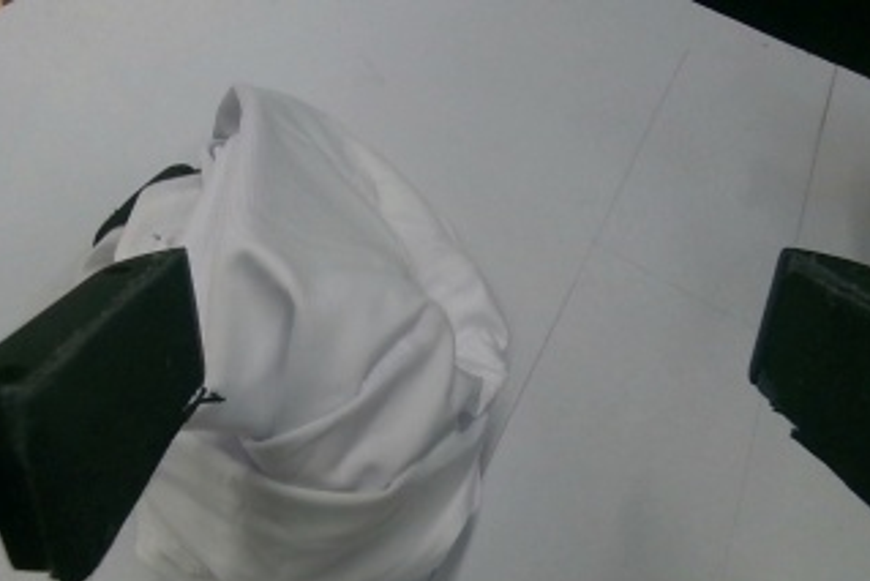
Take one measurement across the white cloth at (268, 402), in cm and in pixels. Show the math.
Physical size ≈ 13.6 cm
Edges: (139, 551), (431, 216)
Apparent size = √((431 - 139)² + (551 - 216)²) = 444 px
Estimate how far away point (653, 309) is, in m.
0.26
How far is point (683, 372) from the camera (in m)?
0.25
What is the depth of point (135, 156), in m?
0.25
